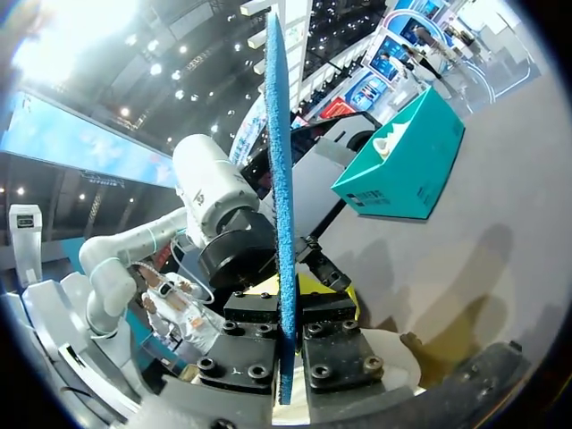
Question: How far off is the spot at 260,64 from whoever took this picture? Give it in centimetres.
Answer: 550.2 centimetres

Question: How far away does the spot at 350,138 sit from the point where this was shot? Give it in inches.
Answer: 103.5 inches

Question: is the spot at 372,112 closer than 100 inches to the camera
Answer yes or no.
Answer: no

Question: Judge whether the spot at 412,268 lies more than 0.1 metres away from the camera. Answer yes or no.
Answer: yes

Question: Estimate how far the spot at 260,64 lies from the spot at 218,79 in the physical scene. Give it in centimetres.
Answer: 166.8 centimetres

